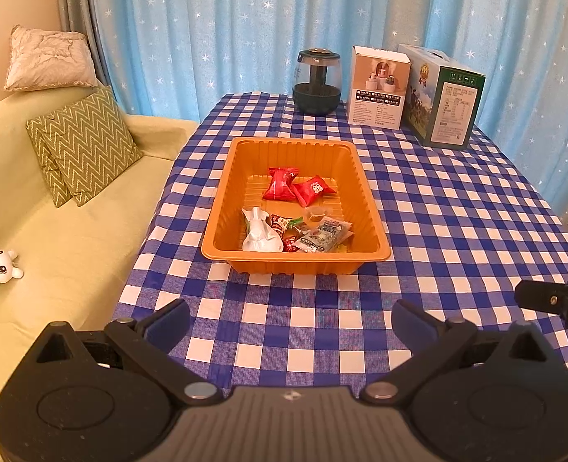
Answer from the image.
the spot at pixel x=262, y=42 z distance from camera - 0.94 m
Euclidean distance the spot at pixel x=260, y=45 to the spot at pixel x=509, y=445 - 1.15 m
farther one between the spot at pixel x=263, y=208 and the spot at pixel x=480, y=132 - the spot at pixel x=480, y=132
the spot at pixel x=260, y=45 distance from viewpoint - 0.95 m
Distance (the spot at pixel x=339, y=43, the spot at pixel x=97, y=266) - 1.04 m
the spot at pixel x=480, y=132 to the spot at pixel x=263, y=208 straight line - 0.73 m
